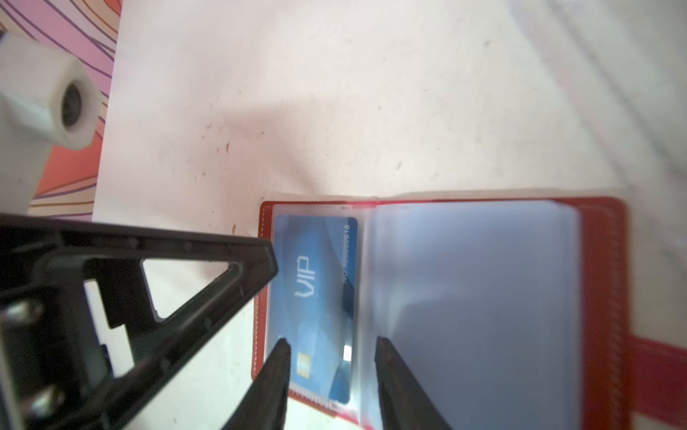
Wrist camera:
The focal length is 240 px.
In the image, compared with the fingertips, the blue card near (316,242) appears higher.
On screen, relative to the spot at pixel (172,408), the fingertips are higher.
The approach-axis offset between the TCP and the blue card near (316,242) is 4.9 centimeters.
